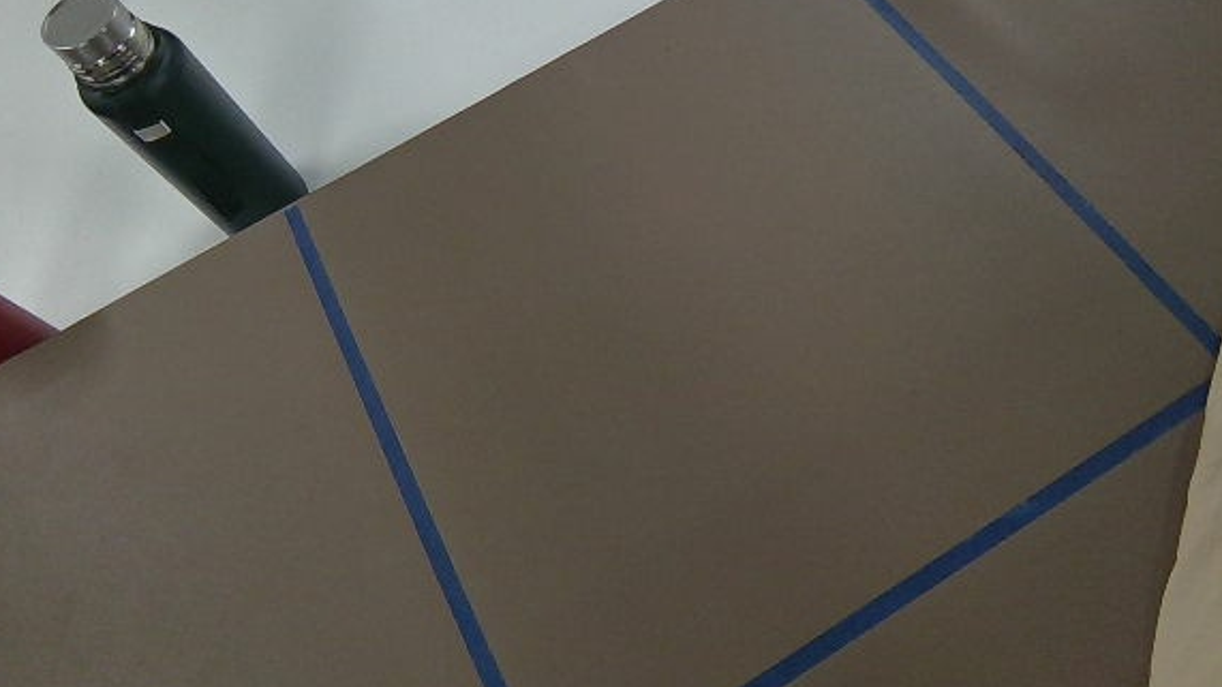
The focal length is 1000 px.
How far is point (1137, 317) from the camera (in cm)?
53.0
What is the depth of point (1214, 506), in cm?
47.5
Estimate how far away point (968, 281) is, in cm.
55.6
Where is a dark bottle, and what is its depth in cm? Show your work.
Position in the image: (142, 82)
Opposite edges: (133, 146), (206, 74)
Size in the image = √((206 - 133)² + (146 - 74)²) = 103 px
Actual size ≈ 6.5 cm
Distance from the camera = focal length × actual size / size in the image = 1000 × 6.5 / 103 = 63.1 cm
